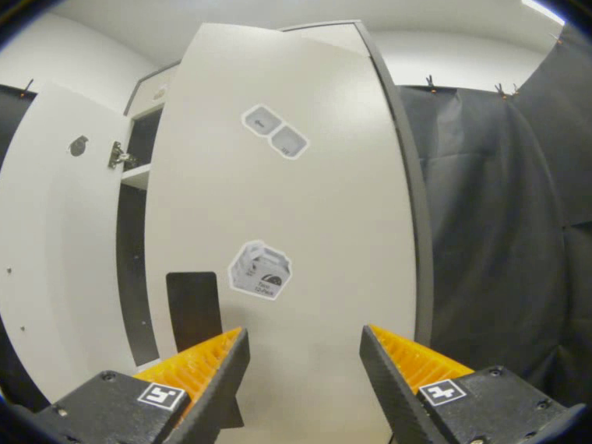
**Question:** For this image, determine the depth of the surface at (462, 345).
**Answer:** 65.5 centimeters

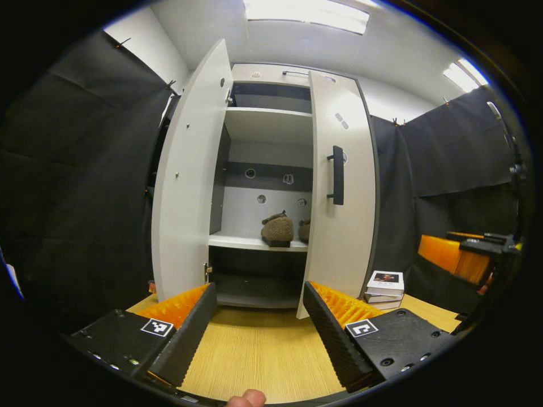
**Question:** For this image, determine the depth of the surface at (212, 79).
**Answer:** 29.2 centimeters

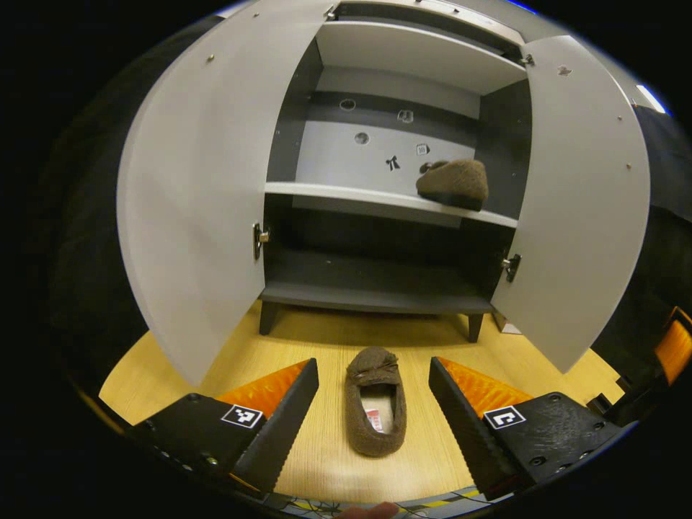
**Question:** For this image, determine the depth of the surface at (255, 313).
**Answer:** 49.8 centimeters

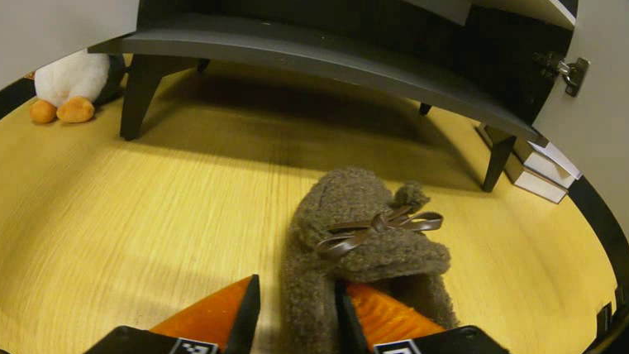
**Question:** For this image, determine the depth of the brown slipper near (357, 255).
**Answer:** 12.0 centimeters

